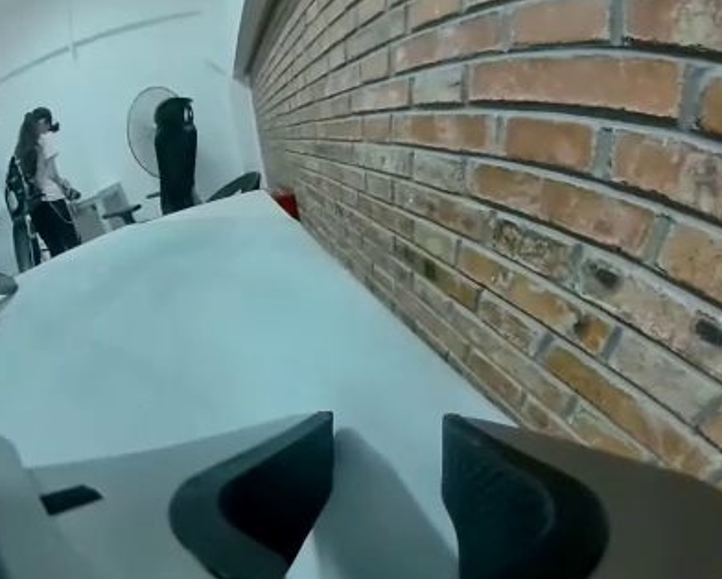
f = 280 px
Distance from the surface at [415, 299] to the surface at [159, 168]?
(a) 159cm
(b) 94cm
a
Distance from the surface at [595, 423] to the surface at [527, 78]?
(a) 26cm
(b) 41cm
(c) 107cm
(d) 66cm
b
Distance from the surface at [323, 39] to the surface at [558, 129]?
(a) 72cm
(b) 125cm
(c) 24cm
(d) 42cm
a
Tell me if the surface at [159, 168] is beyond 190cm from the camera.
(a) Yes
(b) No
b
Which sits closer to the camera, the surface at [527, 78] or the surface at [415, 299], in this frame?
(a) the surface at [415, 299]
(b) the surface at [527, 78]
b
